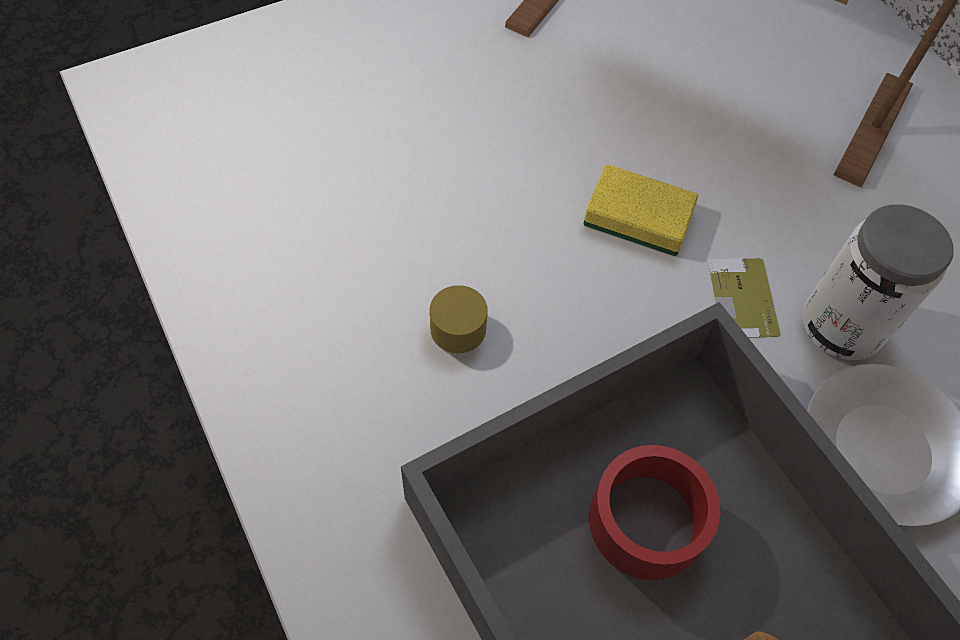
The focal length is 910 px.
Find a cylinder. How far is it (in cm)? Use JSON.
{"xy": [458, 319], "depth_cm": 79.2}
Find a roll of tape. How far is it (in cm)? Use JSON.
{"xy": [677, 478], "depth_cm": 73.7}
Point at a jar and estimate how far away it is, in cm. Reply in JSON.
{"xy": [877, 281], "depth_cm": 72.0}
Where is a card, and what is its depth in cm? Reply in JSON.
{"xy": [745, 294], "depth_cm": 85.4}
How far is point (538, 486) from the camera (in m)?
0.75
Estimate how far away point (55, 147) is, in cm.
204.7
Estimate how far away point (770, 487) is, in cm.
75.8
